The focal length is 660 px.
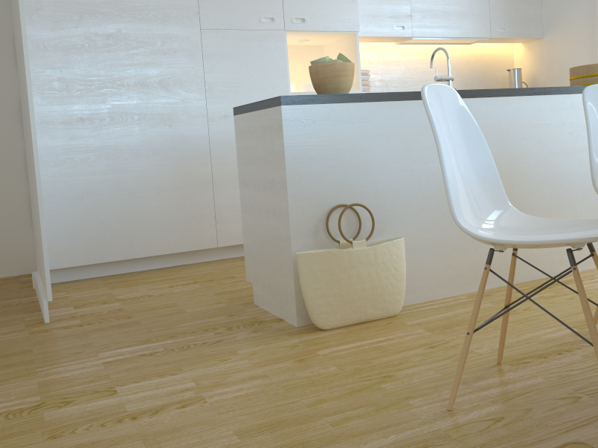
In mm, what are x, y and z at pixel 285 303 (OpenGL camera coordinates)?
(-58, -338, -2833)

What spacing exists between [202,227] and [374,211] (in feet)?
6.00

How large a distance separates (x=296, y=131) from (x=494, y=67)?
397cm

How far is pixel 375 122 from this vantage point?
2.81 m

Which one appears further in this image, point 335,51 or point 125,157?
point 335,51

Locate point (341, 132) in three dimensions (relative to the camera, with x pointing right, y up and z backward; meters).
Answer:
(0.18, 0.39, -2.75)

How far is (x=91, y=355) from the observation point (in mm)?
2572

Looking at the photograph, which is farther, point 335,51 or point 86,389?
point 335,51

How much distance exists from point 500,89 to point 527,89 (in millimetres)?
168

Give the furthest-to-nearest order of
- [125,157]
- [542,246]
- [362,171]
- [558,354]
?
[125,157] → [362,171] → [558,354] → [542,246]

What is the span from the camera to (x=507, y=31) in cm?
557

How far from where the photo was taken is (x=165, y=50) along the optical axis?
4201 mm

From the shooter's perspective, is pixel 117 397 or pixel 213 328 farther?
pixel 213 328

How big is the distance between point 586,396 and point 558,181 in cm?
168

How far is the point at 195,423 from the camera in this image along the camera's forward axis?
1864mm

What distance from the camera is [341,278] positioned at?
264 cm

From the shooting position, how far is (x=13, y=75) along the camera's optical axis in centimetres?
441

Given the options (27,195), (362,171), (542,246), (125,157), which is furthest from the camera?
(27,195)

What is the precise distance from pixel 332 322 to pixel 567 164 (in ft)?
5.08

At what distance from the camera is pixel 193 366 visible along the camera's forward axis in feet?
7.69

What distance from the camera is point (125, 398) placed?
2.09m

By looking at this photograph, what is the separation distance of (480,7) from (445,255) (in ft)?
10.6

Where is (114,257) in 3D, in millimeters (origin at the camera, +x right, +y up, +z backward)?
(-1157, -207, -4182)
